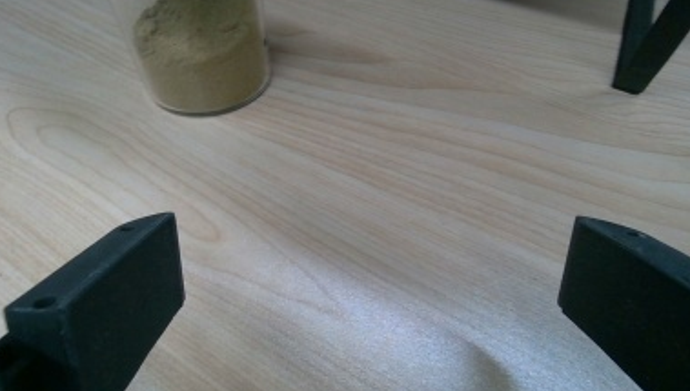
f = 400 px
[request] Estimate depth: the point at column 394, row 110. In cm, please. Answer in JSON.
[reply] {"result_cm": 15.1}
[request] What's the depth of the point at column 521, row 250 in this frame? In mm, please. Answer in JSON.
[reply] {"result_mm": 113}
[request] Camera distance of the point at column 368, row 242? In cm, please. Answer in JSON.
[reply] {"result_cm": 11.2}
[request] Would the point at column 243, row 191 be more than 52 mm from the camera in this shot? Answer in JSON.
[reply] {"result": true}
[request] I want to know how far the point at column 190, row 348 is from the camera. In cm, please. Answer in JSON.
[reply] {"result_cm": 9.1}
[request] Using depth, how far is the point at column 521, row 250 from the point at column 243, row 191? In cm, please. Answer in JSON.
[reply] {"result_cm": 8.4}
